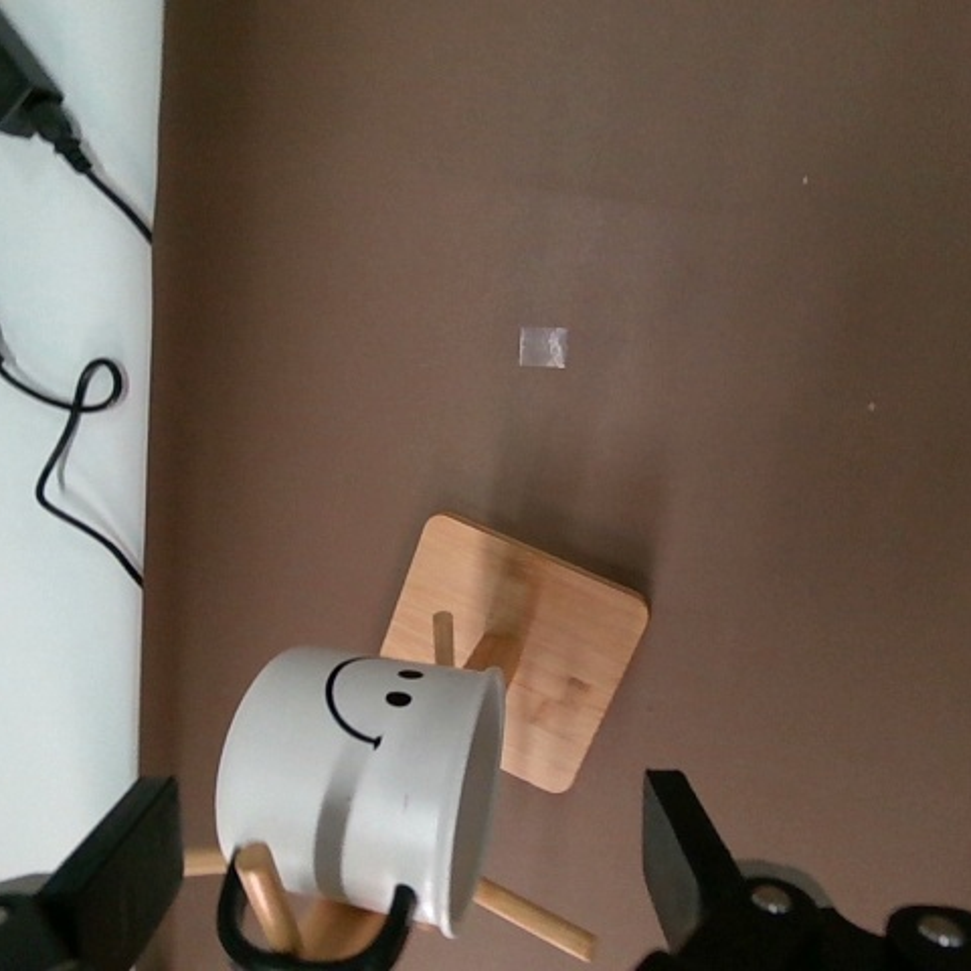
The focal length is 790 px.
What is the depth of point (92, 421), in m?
0.587
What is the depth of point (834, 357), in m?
0.447
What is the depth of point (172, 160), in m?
0.523
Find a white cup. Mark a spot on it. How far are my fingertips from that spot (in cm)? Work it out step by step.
Where the fingertips would meet: at (418, 790), depth ≈ 16.4 cm
White cup: at (361, 763), depth ≈ 24.2 cm
Ahead = object depth − fingertip depth = 24.2 − 16.4 = 7.8 cm
Right of the fingertips ≈ -2.3 cm
Down from the fingertips ≈ 2.1 cm
Total distance = √(ahead² + right² + down²) = √(7.8² + (-2.3)² + 2.1²) = 8.4 cm
